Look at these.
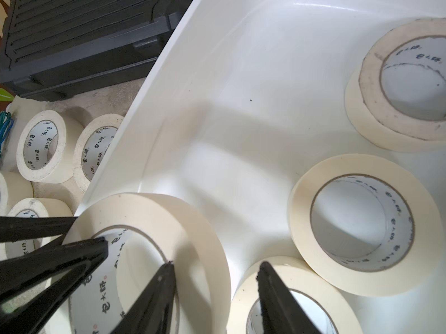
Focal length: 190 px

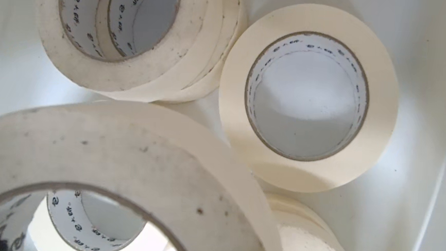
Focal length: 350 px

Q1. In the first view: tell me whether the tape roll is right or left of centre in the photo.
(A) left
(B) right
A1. B

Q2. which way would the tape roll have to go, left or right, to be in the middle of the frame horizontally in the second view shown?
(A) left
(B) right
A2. A

